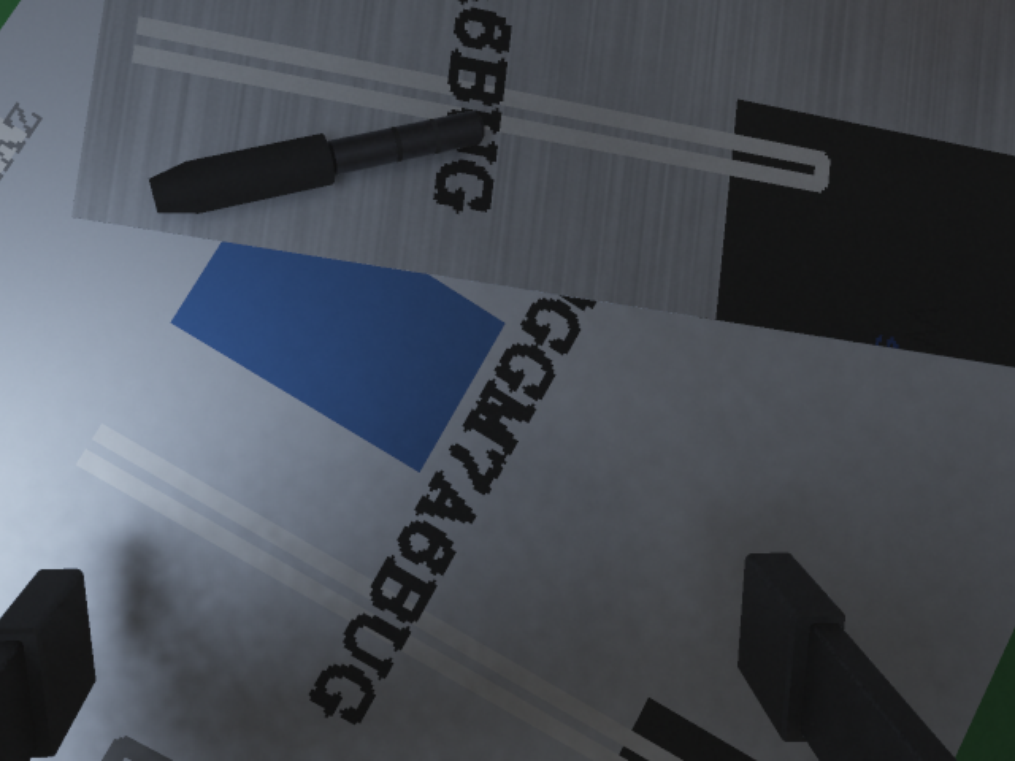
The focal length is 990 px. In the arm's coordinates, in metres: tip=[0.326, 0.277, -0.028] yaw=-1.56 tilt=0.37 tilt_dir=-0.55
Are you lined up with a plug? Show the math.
Plug: at (303, 164)
Going straight down, the gripper lands at: (376, 585)
Offset right in the picture ~ -0.013 m
Offset up in the picture ~ 0.076 m
Picture right, in the arm's axes = (cos(yaw), sin(yaw)) = (cos(-1.56), sin(-1.56)) = (0.011, -1.000)
Picture up, in the arm's axes = (-sin(yaw), cos(yaw)) = (1.000, 0.011)
Move = offset right * picture right + offset up * picture up = -0.013 * (0.011, -1.000) + 0.076 * (1.000, 0.011) = (0.076, 0.014) m
Target = tip + move = (0.326, 0.277) + (0.076, 0.014) = (0.402, 0.291) m
Length of the move = sqrt(0.076**2 + 0.014**2) = 0.077 m
Lined up (within 0.02 m)? 0.077 >= 0.02, so no
